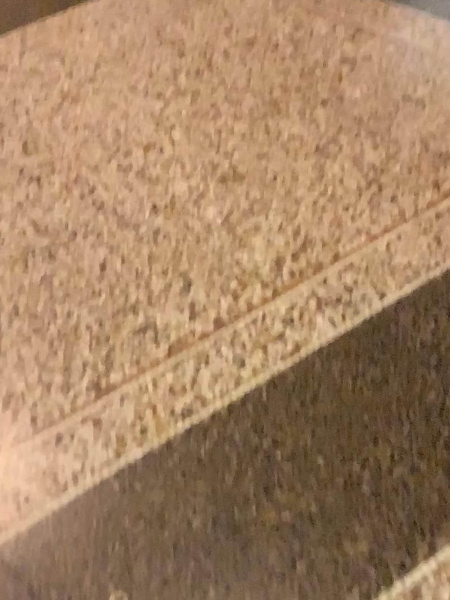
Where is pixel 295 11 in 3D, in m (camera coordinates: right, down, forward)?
(0.25, -1.03, 3.19)

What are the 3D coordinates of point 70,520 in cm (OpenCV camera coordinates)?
(-28, 40, 158)

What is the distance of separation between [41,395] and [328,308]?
64cm

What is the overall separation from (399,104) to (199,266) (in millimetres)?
871

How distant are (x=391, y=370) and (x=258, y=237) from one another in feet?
1.85

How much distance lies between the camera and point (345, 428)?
5.39 feet

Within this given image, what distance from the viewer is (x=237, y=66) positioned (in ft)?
9.52

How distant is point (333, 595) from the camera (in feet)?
4.52

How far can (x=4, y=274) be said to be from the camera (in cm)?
219

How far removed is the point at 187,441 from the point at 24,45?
84.8 inches

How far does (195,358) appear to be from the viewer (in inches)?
73.3

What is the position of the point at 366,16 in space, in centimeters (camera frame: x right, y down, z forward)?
(49, -98, 307)

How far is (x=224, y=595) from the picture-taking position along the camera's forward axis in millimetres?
1411

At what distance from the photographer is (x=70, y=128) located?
8.98 feet

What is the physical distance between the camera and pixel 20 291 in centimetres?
213

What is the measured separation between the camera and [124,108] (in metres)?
2.79
